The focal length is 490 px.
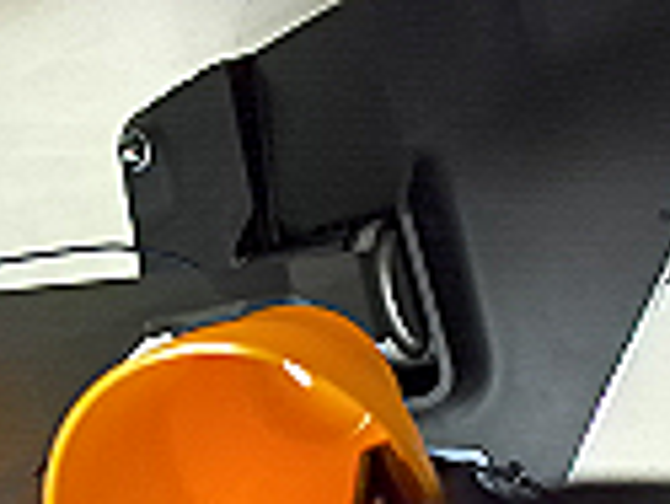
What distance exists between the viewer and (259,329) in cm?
12.7

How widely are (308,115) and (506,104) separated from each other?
235mm

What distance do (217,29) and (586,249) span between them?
778 mm

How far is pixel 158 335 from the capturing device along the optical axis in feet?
0.768

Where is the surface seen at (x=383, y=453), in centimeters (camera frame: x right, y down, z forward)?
(1.1, 4.8, 11.6)

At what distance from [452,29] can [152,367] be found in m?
0.404

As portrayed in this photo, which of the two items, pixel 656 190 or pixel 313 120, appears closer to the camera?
pixel 656 190

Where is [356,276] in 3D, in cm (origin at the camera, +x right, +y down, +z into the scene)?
(1.7, 1.9, 38.5)

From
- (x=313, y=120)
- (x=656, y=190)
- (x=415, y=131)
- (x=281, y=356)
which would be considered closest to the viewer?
(x=281, y=356)

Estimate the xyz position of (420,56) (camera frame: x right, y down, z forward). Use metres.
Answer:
(0.076, -0.175, 0.434)

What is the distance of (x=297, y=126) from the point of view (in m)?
0.569

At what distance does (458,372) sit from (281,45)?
42.7cm

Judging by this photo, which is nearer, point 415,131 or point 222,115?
point 415,131

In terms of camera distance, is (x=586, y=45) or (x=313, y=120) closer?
(x=586, y=45)

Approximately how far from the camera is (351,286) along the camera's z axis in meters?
0.386

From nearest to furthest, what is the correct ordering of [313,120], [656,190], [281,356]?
[281,356]
[656,190]
[313,120]

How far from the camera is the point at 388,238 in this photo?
0.402m

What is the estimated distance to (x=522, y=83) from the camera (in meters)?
0.401

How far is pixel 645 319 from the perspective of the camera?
0.368 m

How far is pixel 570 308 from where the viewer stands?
38.9 centimetres

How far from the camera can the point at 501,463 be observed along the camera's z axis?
0.421 metres

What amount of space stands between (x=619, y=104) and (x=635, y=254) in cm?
11.4

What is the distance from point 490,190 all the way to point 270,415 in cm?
30.7
